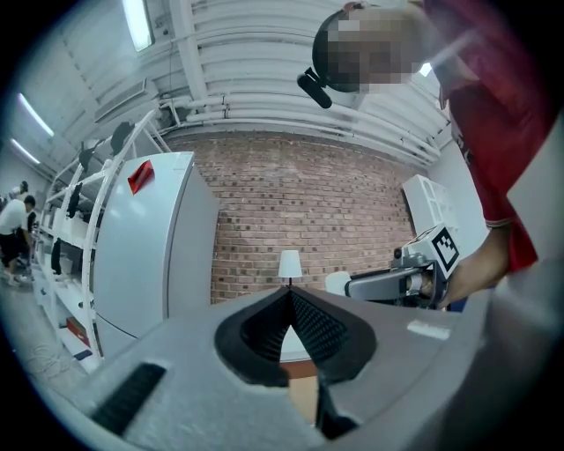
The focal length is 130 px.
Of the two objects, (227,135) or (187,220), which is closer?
(187,220)

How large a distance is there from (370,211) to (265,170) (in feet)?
3.78

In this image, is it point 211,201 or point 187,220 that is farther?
point 211,201

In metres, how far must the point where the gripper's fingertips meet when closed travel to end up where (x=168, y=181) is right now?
0.66

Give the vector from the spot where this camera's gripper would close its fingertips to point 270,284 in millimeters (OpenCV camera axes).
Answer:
(-119, 400, 841)

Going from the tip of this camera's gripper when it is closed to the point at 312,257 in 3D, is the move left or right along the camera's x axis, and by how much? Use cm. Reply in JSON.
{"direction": "right", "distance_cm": 21.6}

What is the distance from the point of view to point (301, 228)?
1111mm

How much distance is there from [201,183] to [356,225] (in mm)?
1292

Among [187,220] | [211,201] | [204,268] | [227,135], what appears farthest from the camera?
[227,135]

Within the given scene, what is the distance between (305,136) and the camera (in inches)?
57.39

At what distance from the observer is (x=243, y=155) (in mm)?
1263

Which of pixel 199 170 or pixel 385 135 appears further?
pixel 385 135

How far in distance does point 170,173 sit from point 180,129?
1.55 m

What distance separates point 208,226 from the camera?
81.5cm

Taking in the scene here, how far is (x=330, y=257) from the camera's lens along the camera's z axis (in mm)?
1066

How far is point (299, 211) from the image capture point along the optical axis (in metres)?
1.15

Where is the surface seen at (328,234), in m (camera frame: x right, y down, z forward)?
(0.378, 0.092, 1.123)

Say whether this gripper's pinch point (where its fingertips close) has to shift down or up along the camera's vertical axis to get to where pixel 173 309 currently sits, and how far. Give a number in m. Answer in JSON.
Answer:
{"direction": "down", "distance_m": 0.304}

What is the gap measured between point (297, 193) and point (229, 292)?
1004 millimetres

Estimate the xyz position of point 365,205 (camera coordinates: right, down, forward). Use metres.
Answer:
(0.843, -0.194, 1.266)

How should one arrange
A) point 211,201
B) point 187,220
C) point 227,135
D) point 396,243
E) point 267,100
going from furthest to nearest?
1. point 227,135
2. point 396,243
3. point 267,100
4. point 211,201
5. point 187,220

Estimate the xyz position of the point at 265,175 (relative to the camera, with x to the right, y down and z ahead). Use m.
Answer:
(-0.182, -0.463, 1.217)

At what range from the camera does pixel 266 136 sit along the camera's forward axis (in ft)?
4.53

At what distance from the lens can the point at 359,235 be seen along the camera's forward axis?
3.804 ft

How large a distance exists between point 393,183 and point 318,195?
1.18 m

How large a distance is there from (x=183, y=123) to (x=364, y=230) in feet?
7.51

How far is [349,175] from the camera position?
4.449 feet
